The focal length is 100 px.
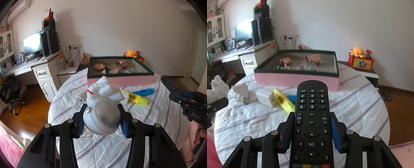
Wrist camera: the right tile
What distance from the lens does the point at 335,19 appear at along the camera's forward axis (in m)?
1.007

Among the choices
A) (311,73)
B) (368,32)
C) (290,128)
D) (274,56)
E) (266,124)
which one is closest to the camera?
(290,128)

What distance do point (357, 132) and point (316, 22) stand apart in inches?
51.14

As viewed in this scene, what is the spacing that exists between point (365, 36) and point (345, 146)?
1408 mm

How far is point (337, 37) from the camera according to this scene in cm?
114.1

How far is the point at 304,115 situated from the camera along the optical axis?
0.106 metres

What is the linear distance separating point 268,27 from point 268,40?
0.193 m

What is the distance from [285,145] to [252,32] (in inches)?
52.73

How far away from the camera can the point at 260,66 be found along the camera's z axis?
31.1cm

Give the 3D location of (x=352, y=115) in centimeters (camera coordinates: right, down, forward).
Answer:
(9.5, 7.0, 19.1)

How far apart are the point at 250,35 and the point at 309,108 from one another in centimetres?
158.9

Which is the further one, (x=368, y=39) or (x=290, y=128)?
(x=368, y=39)

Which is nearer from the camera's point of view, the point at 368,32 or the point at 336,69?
the point at 336,69

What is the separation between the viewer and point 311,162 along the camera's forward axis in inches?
2.54

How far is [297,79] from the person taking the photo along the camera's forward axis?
267mm

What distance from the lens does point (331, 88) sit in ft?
0.860

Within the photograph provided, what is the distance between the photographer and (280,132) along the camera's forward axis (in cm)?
7.4

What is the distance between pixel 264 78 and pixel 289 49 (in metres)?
1.176

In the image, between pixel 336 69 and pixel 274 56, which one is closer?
pixel 336 69

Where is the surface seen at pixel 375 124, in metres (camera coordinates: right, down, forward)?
(0.147, 0.088, 0.162)

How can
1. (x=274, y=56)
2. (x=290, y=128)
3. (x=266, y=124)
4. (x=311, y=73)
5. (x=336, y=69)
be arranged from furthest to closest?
(x=274, y=56) → (x=336, y=69) → (x=311, y=73) → (x=266, y=124) → (x=290, y=128)

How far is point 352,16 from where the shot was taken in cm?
93.1

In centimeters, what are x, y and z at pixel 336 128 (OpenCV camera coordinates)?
(2.4, 4.1, 7.9)
